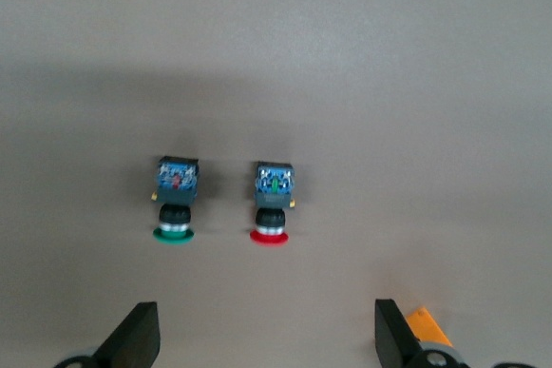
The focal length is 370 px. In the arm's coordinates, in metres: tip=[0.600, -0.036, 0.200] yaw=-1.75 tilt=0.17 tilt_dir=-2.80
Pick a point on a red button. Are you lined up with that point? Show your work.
Red button: at (270, 204)
Where the gripper would land: (259, 185)
Error right in the image ≈ 0.009 m
Error up in the image ≈ -0.019 m
Image right, in the arm's axes = (cos(yaw), sin(yaw)) = (cos(-1.75), sin(-1.75)) = (-0.178, -0.984)
Image up, in the arm's axes = (-sin(yaw), cos(yaw)) = (0.984, -0.178)
Move = error right * image right + error up * image up = 0.009 * (-0.178, -0.984) + (-0.019) * (0.984, -0.178) = (-0.020, -0.005) m
Target = tip + move = (0.600, -0.036) + (-0.020, -0.005) = (0.580, -0.041) m
Distance to move = sqrt((-0.020)^2 + (-0.005)^2) = 0.021 m
Lined up (within 0.02 m)? 0.021 >= 0.02, so no
